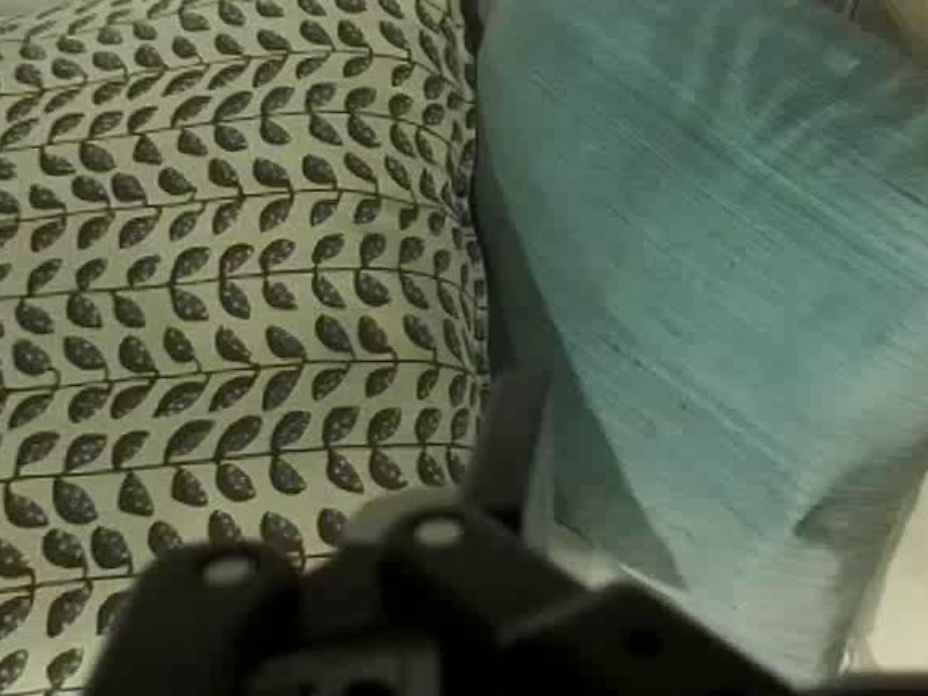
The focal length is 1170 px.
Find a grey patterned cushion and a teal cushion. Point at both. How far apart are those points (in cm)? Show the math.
Grey patterned cushion: at (51, 328), depth ≈ 50.5 cm
Teal cushion: at (797, 227), depth ≈ 53.5 cm
Offset across the image ≈ 32.8 cm
Depth offset = 53.5 - 50.5 = 3.0 cm
Distance = √(offset across the image² + depth offset²) = √(32.8² + 3.0²) = 32.9 cm
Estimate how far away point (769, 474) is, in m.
0.57
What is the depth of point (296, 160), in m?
0.56
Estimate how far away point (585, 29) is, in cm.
58.1
